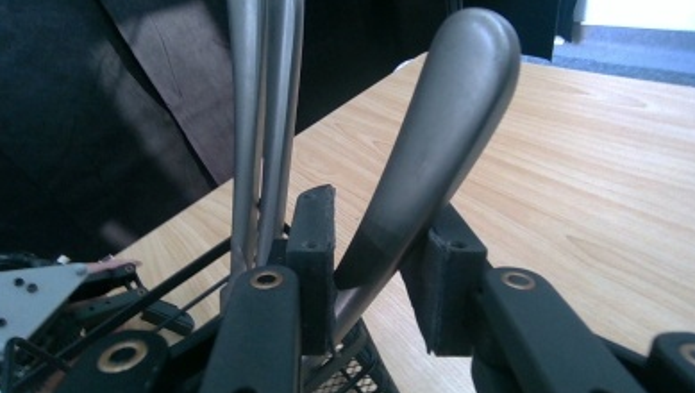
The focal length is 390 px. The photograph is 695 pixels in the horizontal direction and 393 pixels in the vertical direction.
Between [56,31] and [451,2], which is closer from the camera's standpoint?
[56,31]

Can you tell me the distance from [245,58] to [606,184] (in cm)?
28.4

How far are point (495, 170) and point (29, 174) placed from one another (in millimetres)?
1062

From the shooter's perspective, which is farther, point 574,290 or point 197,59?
point 197,59

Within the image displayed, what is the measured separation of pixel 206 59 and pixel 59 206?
1.787 ft

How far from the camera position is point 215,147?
1191mm

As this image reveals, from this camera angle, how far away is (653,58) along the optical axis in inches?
57.34

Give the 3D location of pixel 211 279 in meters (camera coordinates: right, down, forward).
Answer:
(-0.121, 0.074, 0.340)

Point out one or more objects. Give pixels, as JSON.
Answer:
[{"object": "grey metal handle", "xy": [440, 150]}]

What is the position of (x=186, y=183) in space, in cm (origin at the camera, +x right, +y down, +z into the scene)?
(-49.4, -4.1, 117.4)

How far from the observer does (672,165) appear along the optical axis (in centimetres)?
29.0

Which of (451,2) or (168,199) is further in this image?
(451,2)

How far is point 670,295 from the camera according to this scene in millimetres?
224

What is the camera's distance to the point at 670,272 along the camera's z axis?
233 mm

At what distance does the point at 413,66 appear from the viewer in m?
0.54

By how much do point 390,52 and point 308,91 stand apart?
14.57 inches

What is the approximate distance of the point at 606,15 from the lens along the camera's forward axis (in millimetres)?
1572

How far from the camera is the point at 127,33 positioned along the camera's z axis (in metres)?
0.94
